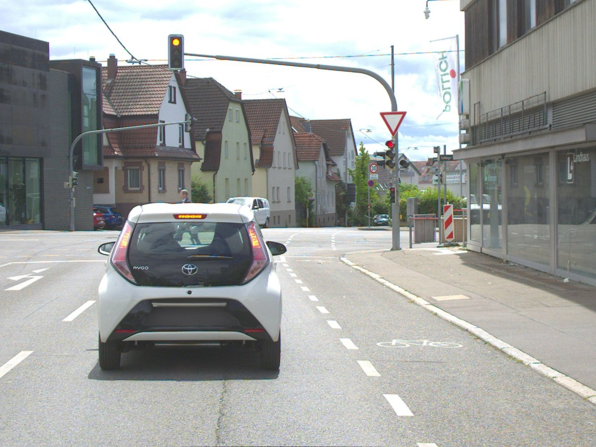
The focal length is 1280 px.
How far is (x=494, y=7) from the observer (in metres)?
29.9

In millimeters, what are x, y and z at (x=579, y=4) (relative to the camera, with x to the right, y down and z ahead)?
(4843, -3748, 22079)

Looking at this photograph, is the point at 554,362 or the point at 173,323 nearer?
the point at 173,323

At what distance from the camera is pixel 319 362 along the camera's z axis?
477 inches

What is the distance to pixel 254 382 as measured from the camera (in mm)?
10712

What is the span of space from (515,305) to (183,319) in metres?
8.46

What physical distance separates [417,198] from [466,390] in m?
61.3

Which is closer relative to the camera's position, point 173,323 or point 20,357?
point 173,323

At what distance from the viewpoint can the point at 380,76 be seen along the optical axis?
122 feet

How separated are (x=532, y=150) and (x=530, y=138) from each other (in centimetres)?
178

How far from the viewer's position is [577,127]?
2162cm

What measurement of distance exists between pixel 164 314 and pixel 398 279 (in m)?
14.9

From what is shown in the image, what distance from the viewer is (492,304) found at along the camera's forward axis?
1832cm

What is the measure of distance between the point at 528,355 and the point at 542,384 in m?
1.80

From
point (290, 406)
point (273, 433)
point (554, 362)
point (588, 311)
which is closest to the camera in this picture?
point (273, 433)

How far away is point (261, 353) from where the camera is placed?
10909 millimetres

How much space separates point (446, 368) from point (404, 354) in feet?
4.05

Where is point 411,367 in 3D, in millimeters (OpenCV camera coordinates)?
(1060, 1337, 11980)

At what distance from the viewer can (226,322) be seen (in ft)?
34.8

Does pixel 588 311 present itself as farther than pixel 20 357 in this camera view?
Yes

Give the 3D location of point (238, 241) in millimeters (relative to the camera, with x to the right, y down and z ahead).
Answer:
(-500, 148, 10822)

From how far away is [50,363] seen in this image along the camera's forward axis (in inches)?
464

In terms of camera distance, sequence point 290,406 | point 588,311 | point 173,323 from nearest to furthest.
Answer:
point 290,406 → point 173,323 → point 588,311
